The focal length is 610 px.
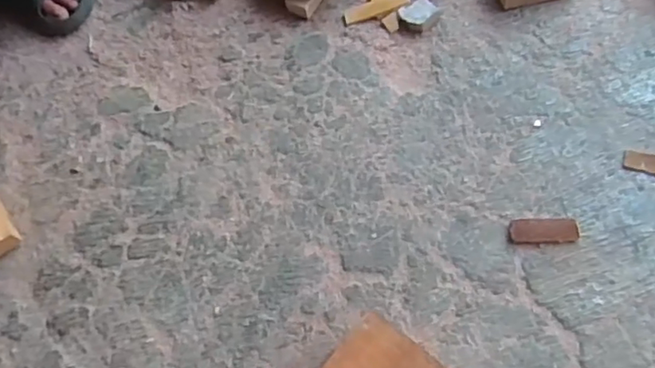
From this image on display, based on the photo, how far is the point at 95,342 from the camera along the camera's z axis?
797mm

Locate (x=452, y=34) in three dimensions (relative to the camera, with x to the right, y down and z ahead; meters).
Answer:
(0.203, -0.242, 0.960)

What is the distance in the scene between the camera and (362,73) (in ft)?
3.103

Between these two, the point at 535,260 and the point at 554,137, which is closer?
the point at 535,260

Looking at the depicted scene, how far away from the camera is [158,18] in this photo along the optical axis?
1.054 m

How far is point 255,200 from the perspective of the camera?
864 millimetres

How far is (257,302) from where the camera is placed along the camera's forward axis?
0.795 m

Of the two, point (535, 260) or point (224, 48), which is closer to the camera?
point (535, 260)

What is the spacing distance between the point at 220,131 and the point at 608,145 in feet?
1.858

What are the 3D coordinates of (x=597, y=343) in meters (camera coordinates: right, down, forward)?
(0.323, 0.190, 0.705)

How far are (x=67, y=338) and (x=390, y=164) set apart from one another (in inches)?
18.92

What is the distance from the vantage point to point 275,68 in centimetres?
97.7

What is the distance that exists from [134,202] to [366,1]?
0.487 metres

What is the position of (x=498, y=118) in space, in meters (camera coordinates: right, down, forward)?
(0.253, -0.097, 0.872)

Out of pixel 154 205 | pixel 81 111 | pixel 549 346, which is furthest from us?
pixel 81 111

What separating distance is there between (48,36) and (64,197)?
33.2 centimetres

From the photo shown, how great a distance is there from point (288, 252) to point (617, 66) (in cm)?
56.5

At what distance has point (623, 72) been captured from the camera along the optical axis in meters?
0.879

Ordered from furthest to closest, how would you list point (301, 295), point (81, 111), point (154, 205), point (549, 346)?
point (81, 111), point (154, 205), point (301, 295), point (549, 346)

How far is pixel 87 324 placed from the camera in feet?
2.662

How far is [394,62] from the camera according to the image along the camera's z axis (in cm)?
95.1

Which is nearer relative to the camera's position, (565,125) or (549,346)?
(549,346)

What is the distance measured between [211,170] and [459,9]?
0.477 meters
